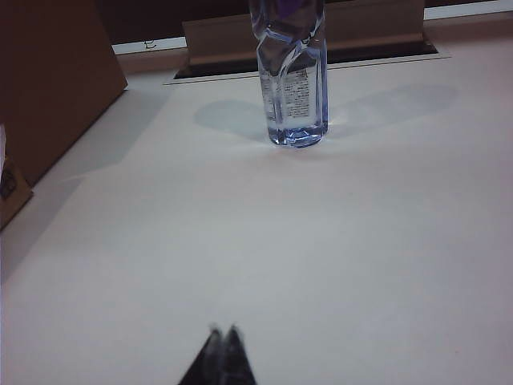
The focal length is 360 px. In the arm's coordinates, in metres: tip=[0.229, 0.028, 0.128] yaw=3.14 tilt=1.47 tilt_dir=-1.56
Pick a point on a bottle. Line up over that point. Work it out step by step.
Bottle: at (292, 84)
Going straight down, the gripper lands: below the image
Gap right in the image ≈ 0.028 m
Gap up in the image ≈ 0.259 m
Image right, in the arm's axes = (cos(yaw), sin(yaw)) = (cos(3.14), sin(3.14)) = (-1.000, 0.002)
Image up, in the arm's axes = (-sin(yaw), cos(yaw)) = (-0.002, -1.000)
Move = gap right · image right + gap up · image up = 0.028 · (-1.000, 0.002) + 0.259 · (-0.002, -1.000) = (-0.029, -0.259) m
New position = tip + move = (0.229, 0.028) + (-0.029, -0.259) = (0.200, -0.231) m
Distance to move = √((-0.029)² + (-0.259)²) = 0.261 m
Lined up before the move (within 0.02 m)? 0.261 ≥ 0.02, so no
